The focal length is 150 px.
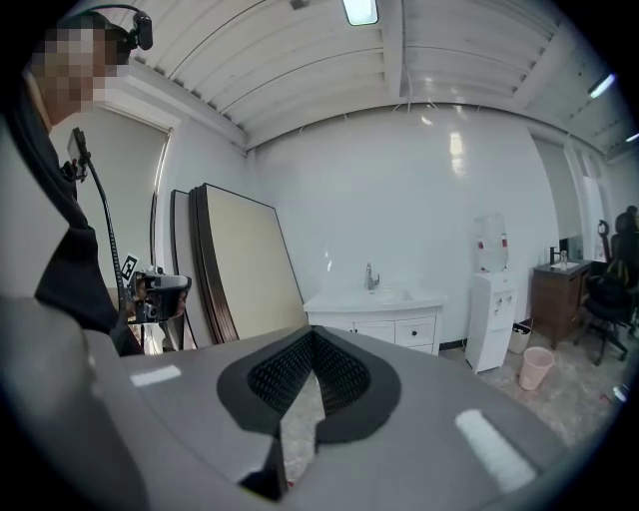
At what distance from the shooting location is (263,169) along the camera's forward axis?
1838 mm

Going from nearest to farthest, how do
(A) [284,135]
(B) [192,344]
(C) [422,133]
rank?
(B) [192,344]
(C) [422,133]
(A) [284,135]

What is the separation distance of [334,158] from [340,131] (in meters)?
0.387

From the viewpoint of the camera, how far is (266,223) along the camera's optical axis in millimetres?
1526

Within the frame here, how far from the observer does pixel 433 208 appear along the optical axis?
4.019 ft

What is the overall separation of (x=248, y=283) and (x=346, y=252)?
0.966m

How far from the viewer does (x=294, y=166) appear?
1.689 meters

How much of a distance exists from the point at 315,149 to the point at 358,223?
1.049 meters

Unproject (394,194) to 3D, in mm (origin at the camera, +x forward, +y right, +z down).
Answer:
(1346, 767, -583)

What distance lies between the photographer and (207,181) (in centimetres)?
129.8

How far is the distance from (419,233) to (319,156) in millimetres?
1367

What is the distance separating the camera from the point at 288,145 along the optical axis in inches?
67.49

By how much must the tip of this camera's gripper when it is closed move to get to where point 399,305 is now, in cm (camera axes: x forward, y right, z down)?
(80.3, 56.0, 30.3)

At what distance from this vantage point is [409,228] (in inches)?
51.59

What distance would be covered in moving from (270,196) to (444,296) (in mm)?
2027

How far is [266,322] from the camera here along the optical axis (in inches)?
42.54

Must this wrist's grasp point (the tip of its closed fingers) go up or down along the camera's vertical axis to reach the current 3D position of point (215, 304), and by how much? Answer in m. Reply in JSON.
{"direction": "down", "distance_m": 0.304}

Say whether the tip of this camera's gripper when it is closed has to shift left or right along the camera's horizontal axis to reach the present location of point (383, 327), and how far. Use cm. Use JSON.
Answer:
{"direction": "right", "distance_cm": 48.3}

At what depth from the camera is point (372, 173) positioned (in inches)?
55.37

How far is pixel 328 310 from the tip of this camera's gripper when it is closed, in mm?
1044

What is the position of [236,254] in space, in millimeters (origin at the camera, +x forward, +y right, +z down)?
(1047, -604, 8)

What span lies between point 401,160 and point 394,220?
0.656 m

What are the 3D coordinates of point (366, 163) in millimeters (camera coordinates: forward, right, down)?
(1420, 524, -950)

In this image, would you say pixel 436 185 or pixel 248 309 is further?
pixel 436 185

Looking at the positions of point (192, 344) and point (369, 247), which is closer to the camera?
point (192, 344)

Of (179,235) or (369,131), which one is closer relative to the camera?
(179,235)

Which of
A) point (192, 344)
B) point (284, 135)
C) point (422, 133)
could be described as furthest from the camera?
point (284, 135)
